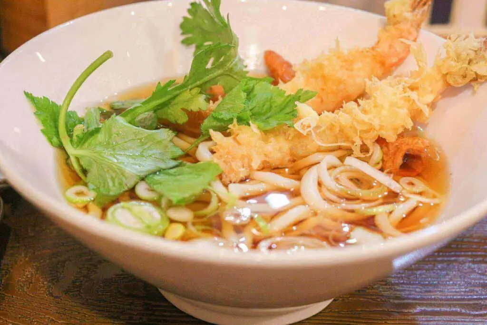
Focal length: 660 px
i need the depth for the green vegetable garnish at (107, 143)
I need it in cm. ~25.8 centimeters
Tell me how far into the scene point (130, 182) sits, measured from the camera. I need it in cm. ~25.4 centimeters
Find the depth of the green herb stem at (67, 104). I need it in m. ~0.269 meters
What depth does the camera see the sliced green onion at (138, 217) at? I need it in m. ~0.248 meters
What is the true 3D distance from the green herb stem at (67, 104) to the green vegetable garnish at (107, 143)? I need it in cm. ~2.7 centimeters
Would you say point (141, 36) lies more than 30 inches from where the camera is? no
